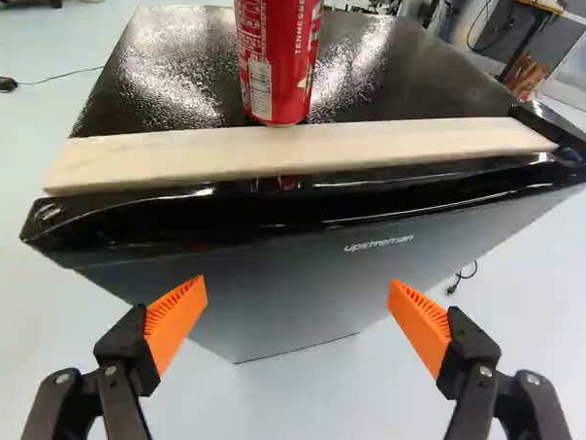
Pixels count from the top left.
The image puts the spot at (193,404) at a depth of 67.0cm.
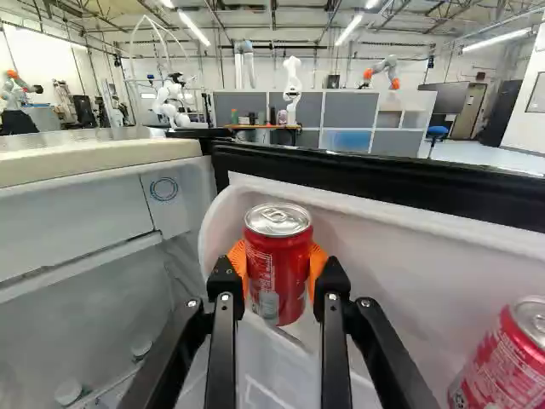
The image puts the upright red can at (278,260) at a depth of 16.2cm.
